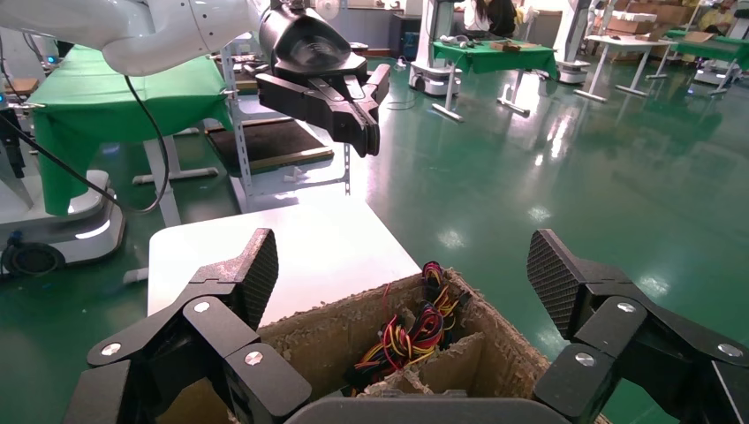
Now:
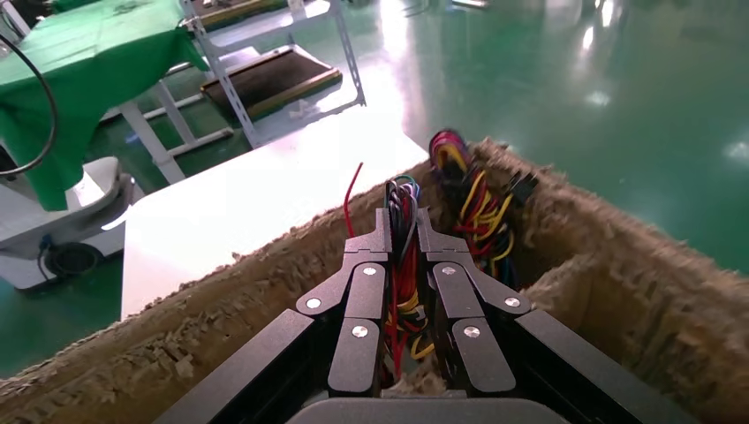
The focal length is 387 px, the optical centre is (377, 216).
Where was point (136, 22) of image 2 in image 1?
[178, 77]
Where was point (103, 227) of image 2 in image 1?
[77, 235]
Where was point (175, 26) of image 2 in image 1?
[217, 92]
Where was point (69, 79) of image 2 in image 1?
[115, 112]
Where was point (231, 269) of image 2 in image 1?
[322, 309]
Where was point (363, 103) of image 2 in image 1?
[347, 183]
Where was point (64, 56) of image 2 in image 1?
[113, 91]
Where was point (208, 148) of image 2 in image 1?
[190, 182]
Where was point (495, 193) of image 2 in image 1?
[451, 296]
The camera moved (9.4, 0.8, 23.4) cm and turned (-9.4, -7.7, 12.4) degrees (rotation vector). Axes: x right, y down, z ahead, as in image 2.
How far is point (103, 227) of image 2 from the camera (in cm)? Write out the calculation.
Match in image 1: (77, 235)
Lens distortion: small
Without the rotation = (77, 235) rotated by (9.4, 7.7, -12.4) degrees = (158, 226)
Parallax in x = 158 - 103 = 55 px
Pixels from centre = 158 - 377 = -219 px
Depth = (focal length * move right - pixels from centre * move ahead) / parallax = (387 * 9.4 - (-219) * 23.4) / 55 = (3637.8 - (-5124.6)) / 55 = 8762.4 / 55 = 159.3 cm
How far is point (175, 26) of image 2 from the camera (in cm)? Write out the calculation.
Match in image 1: (217, 92)
Lens distortion: small
Without the rotation = (217, 92) rotated by (9.4, 7.7, -12.4) degrees = (238, 60)
Parallax in x = 238 - 175 = 63 px
Pixels from centre = 238 - 377 = -139 px
Depth = (focal length * move right - pixels from centre * move ahead) / parallax = (387 * 9.4 - (-139) * 23.4) / 63 = (3637.8 - (-3252.6)) / 63 = 6890.4 / 63 = 109.4 cm
